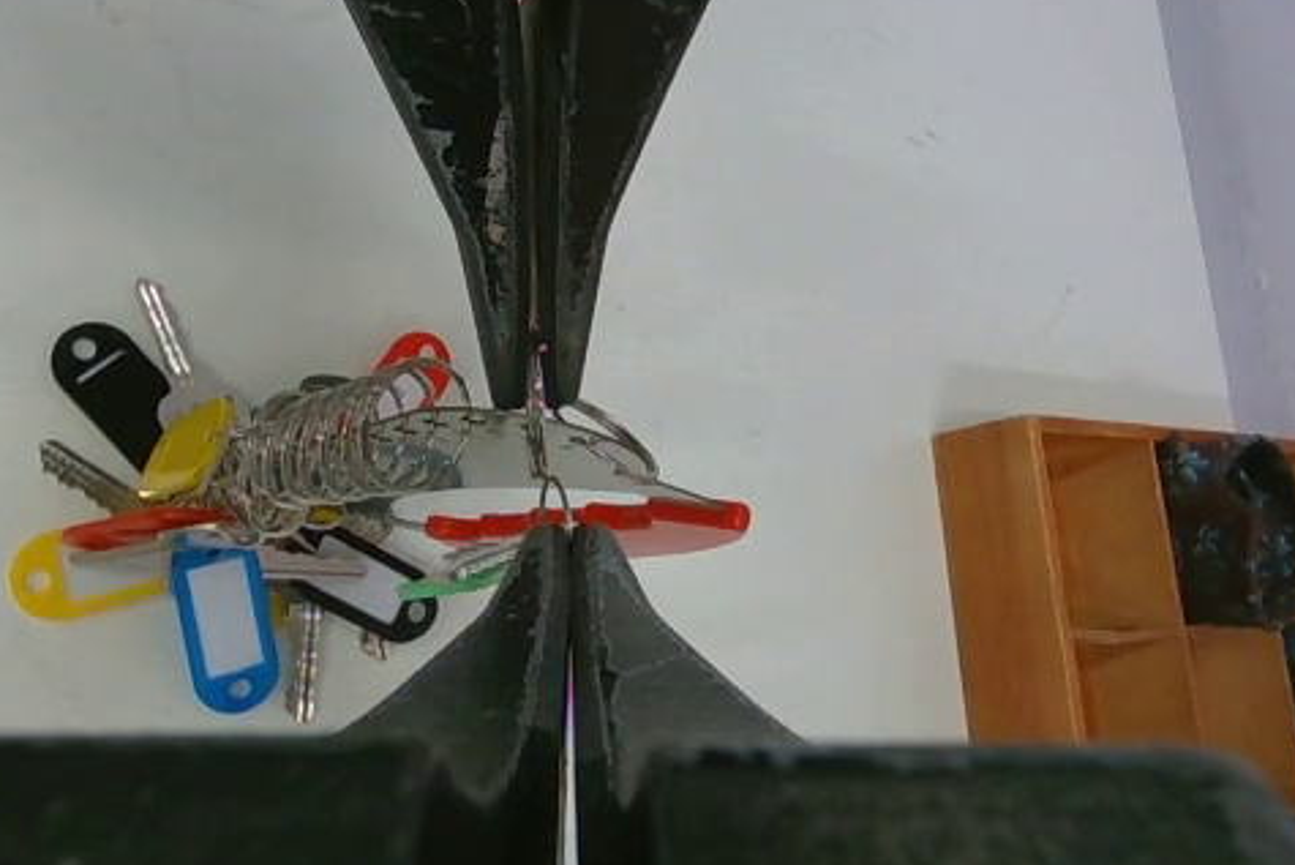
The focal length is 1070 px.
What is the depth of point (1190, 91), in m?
0.64
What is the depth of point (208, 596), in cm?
27.2
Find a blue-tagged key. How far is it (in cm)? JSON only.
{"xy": [219, 582], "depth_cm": 27.2}
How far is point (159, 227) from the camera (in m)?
0.29
